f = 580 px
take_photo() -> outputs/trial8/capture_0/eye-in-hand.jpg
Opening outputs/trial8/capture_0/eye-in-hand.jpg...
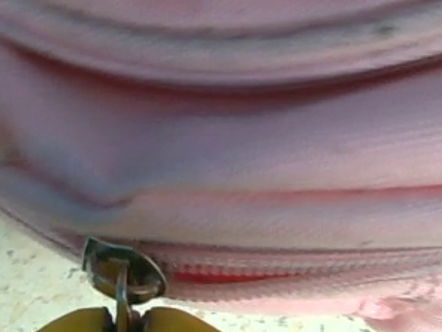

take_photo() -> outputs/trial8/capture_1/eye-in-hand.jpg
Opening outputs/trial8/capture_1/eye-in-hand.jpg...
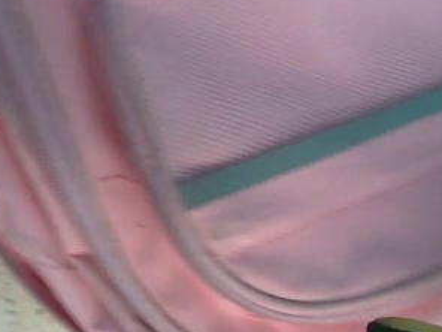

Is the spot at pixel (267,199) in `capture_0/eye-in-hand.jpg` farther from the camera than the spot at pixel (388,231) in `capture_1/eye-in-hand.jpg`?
no
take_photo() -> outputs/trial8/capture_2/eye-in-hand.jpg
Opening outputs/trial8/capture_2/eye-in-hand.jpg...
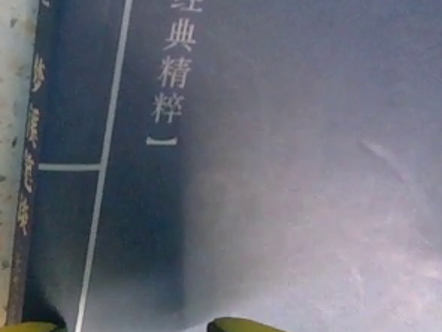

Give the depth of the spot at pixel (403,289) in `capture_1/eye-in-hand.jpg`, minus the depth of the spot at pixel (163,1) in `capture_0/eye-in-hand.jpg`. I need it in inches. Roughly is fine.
4 in
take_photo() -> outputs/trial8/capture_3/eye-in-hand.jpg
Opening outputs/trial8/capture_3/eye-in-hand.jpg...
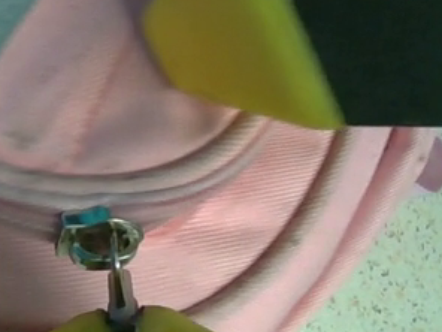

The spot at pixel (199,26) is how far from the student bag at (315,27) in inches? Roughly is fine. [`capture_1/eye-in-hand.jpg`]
approx. 2 in
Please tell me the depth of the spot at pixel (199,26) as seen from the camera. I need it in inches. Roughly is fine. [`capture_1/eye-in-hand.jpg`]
approx. 8 in
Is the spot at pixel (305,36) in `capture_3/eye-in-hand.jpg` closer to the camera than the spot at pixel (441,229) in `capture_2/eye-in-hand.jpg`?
yes
